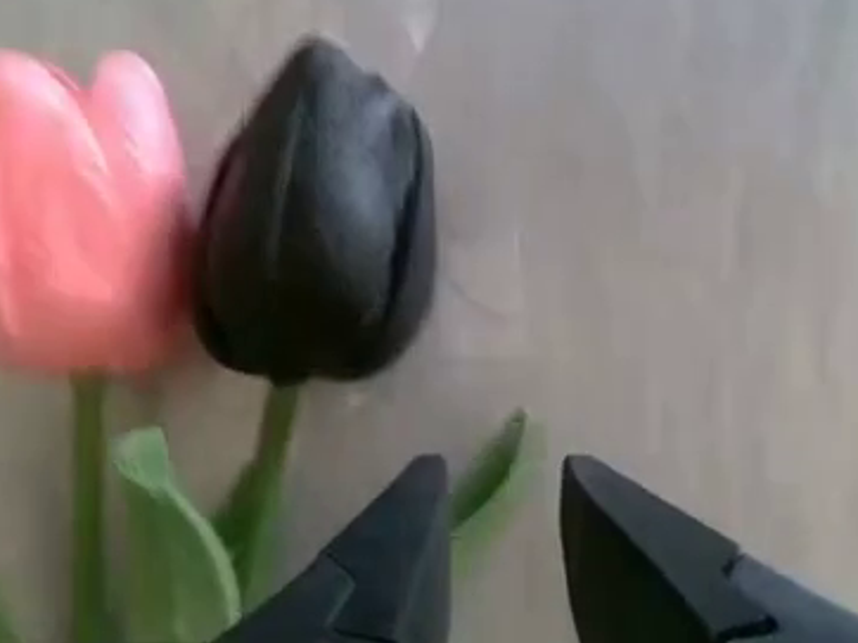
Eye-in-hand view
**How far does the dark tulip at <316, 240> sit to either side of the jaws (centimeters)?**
left: 2.7 centimeters

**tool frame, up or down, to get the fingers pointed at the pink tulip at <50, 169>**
up

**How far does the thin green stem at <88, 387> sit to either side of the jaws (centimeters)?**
left: 6.5 centimeters

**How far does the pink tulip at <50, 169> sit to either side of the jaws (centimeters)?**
left: 6.3 centimeters

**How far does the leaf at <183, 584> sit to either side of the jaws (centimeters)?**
left: 5.0 centimeters

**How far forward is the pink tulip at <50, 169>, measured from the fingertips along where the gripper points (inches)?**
~0.3 inches

